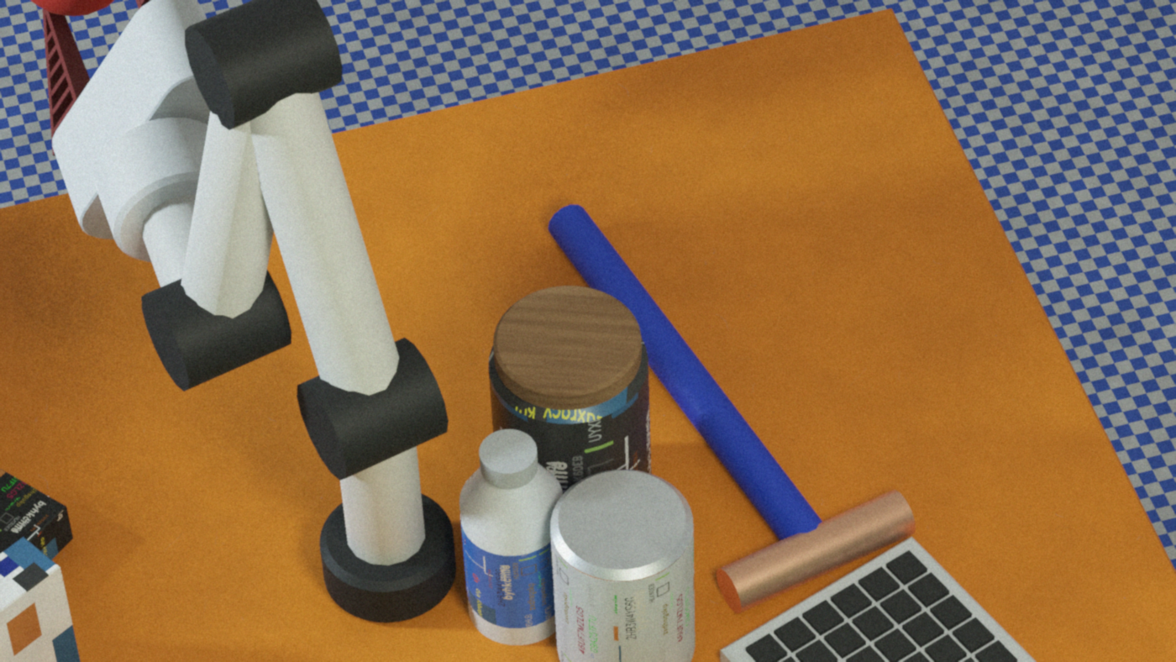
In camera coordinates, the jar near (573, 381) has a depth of 2.0 metres.
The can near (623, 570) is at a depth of 1.9 metres.
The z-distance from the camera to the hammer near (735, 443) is 2.1 metres.
